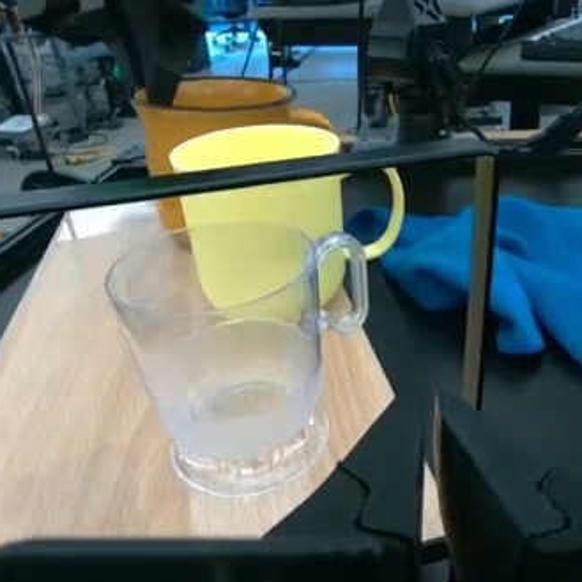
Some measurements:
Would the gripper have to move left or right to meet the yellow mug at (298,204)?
left
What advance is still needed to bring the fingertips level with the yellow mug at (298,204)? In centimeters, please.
19 cm
